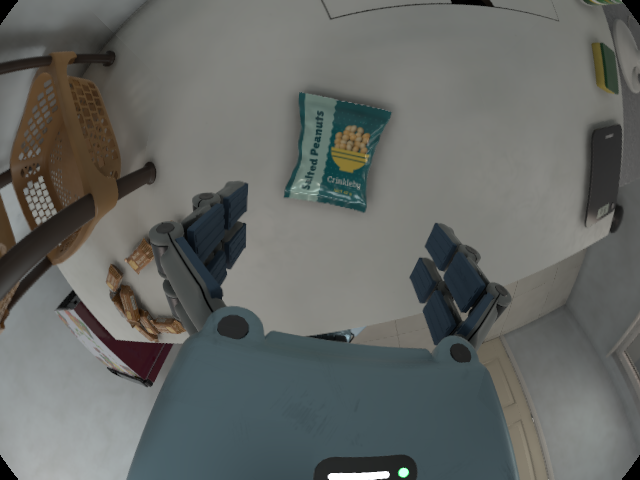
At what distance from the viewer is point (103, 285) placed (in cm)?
47.4

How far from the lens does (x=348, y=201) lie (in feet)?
0.96

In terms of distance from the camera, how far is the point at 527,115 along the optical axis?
0.21 m

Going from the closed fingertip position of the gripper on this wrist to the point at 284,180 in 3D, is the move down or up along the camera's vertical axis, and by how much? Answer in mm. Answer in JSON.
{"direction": "up", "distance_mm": 75}

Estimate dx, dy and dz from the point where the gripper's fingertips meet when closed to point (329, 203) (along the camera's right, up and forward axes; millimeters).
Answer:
(1, 44, 149)

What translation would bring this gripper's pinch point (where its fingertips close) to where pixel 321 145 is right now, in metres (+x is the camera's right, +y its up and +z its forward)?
(-0.010, 0.103, 0.099)

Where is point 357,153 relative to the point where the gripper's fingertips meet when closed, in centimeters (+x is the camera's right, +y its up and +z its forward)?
(3.1, 9.5, 10.1)

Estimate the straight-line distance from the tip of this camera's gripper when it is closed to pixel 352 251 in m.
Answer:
0.21

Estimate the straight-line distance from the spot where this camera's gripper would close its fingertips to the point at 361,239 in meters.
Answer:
0.20

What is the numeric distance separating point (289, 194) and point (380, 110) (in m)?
0.15

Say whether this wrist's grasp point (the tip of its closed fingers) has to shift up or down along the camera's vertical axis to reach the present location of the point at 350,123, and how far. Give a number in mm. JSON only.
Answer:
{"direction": "up", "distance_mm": 125}

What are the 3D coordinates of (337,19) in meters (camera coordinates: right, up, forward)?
(0.021, 0.259, 0.185)

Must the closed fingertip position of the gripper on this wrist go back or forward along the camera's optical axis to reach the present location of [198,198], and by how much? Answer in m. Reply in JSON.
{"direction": "back", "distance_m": 0.046}

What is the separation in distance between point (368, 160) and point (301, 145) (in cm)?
7.9

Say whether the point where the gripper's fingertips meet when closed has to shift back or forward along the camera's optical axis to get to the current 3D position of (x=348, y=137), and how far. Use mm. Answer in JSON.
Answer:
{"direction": "forward", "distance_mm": 93}

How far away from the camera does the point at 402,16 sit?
174 millimetres

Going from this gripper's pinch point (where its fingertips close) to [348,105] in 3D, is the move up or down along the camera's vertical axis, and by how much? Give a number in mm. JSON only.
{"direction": "up", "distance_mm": 149}

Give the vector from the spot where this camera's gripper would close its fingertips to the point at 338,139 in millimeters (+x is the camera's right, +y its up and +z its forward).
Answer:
(9, 109, 94)

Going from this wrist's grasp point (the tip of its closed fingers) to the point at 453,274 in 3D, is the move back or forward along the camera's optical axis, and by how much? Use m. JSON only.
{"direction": "back", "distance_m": 0.040}

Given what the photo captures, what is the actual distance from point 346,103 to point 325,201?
0.13 metres
